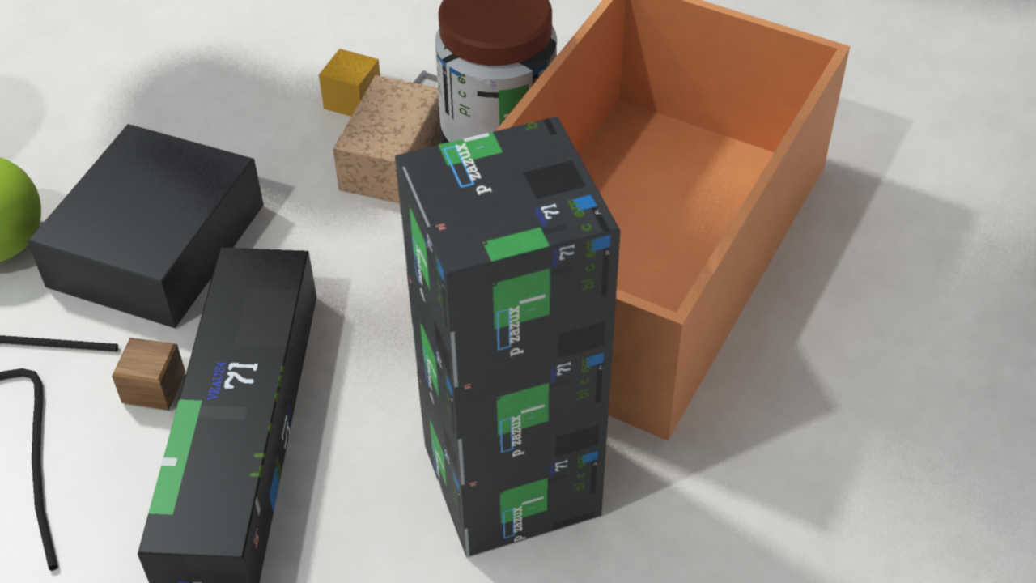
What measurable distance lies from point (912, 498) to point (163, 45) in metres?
0.53

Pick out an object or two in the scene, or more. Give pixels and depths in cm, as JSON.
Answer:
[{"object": "block", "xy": [149, 373], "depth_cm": 67.9}, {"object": "box", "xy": [147, 224], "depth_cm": 72.9}]

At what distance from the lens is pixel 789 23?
89.5 cm

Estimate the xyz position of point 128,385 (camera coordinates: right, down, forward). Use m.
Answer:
(-0.191, 0.046, 0.684)

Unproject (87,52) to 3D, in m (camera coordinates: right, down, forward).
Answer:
(-0.272, -0.151, 0.882)

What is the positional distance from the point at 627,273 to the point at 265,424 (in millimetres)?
217

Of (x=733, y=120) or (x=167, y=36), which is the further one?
(x=167, y=36)

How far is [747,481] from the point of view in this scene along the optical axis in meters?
0.67

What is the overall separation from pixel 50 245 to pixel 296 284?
13.3cm

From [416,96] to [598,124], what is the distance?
0.11 metres

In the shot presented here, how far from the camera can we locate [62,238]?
28.45 inches

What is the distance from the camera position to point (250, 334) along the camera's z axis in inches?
26.71

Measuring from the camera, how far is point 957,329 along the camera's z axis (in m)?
0.73

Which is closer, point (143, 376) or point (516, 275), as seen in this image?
point (516, 275)

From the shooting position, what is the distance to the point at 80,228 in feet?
2.39

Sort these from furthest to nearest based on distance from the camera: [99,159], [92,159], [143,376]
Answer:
[92,159] > [99,159] > [143,376]

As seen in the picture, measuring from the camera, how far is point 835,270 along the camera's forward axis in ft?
2.47

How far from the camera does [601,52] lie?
78.3cm
